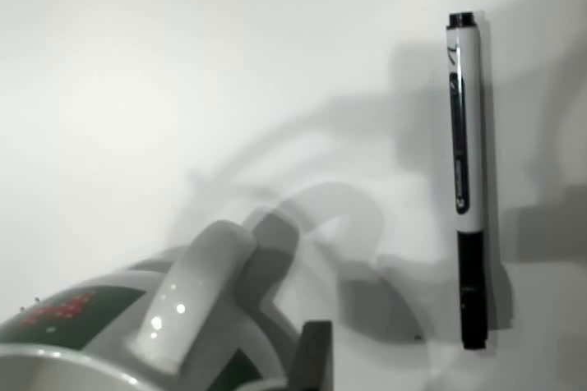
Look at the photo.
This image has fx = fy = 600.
Operator: Getting the mug to the black cap seen at x=460, y=20 means moving it which way on screen, right or left?
Robot: right
Operator: Which lateral direction should the handle be displaced in so that it is horizontally centred in the frame, the camera remaining stationary?
Robot: right
Operator: The black cap seen at x=460, y=20 stays where it is. Does the handle need to move up or down in the image to get there?
Robot: up
Operator: At a 4.1 cm opening, is the handle narrow enough for the gripper fingers?
Robot: Yes.
